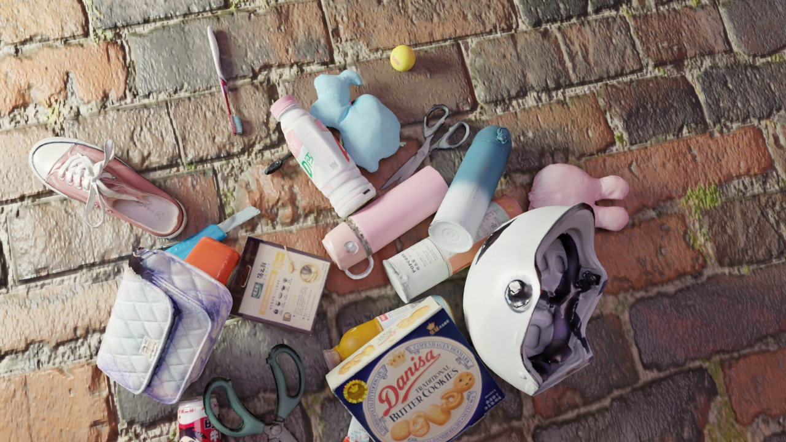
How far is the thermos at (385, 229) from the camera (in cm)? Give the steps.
Edges: (335, 263), (443, 177)
Real size parallel to the image plane ≈ 20.5 cm
Size in the image = √((443 − 335)² + (263 − 177)²) = 138 px
Focal length ≈ 560 px
Depth = focal length × real size / size in the image = 560 × 20.5 / 138 = 83.2 cm
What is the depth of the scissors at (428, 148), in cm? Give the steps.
Edges: (436, 104), (385, 189)
Real size parallel to the image plane ≈ 15.6 cm
Size in the image = √((436 − 385)² + (189 − 104)²) = 99 px
Depth = focal length × real size / size in the image = 560 × 15.6 / 99 = 88.2 cm
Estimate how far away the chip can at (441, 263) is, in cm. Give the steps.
Edges: (390, 283), (522, 210)
Real size parallel to the image plane ≈ 22.3 cm
Size in the image = √((522 − 390)² + (283 − 210)²) = 151 px
Depth = focal length × real size / size in the image = 560 × 22.3 / 151 = 82.7 cm
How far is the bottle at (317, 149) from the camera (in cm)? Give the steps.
Edges: (277, 99), (360, 207)
Real size parallel to the image plane ≈ 20.1 cm
Size in the image = √((360 − 277)² + (207 − 99)²) = 136 px
Depth = focal length × real size / size in the image = 560 × 20.1 / 136 = 82.8 cm
